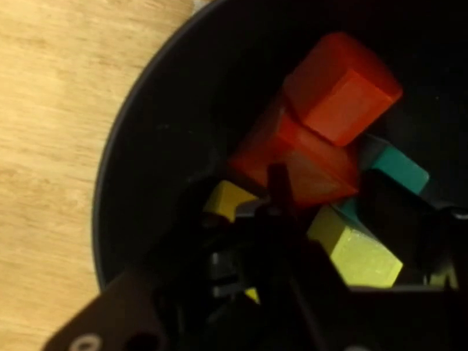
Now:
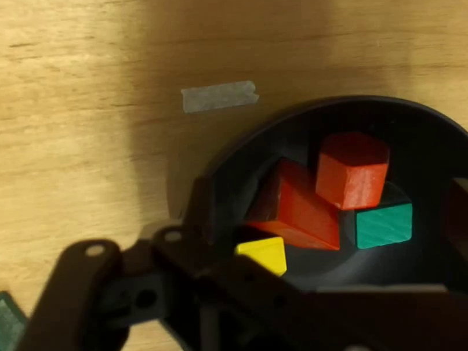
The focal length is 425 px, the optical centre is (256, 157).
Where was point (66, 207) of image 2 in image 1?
out of view
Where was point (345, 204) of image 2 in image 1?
moved
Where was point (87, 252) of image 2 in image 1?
on the gripper
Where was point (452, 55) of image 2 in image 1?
out of view
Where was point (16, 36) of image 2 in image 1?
out of view
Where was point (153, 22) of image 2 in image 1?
out of view
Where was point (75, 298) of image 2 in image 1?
on the gripper
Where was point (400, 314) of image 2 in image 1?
on the gripper
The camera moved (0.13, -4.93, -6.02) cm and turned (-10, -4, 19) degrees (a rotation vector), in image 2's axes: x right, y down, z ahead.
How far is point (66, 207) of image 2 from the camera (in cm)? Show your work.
Match in image 1: out of view, so can't triangulate
Depth ≈ 23.5 cm
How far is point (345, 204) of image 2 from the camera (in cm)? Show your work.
Match in image 1: it moved, so can't triangulate
Depth ≈ 22.1 cm
